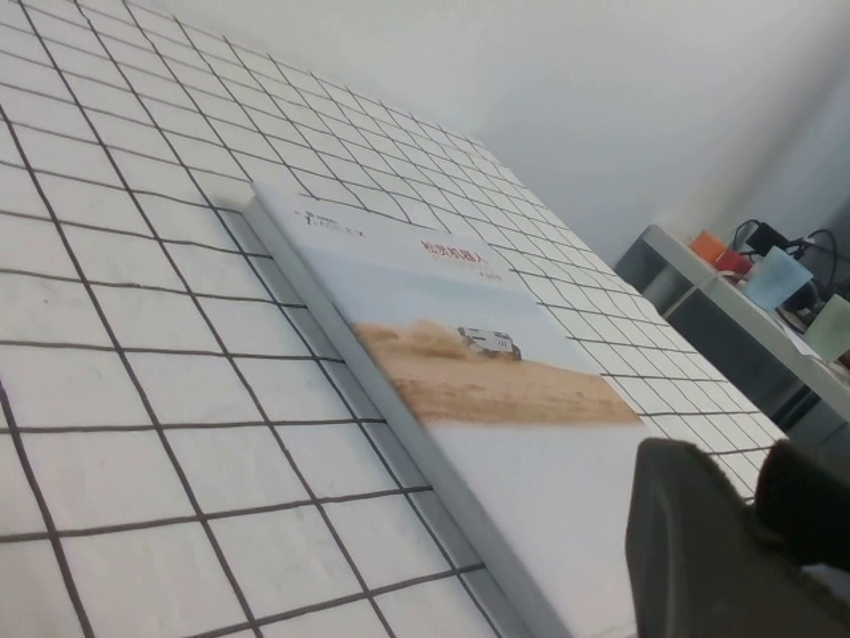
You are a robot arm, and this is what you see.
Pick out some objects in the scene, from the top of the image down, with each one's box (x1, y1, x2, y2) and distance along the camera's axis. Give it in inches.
1. orange box: [691, 230, 726, 263], 50.6 in
2. blue cup: [744, 246, 813, 311], 47.6 in
3. green cup: [804, 295, 850, 363], 47.0 in

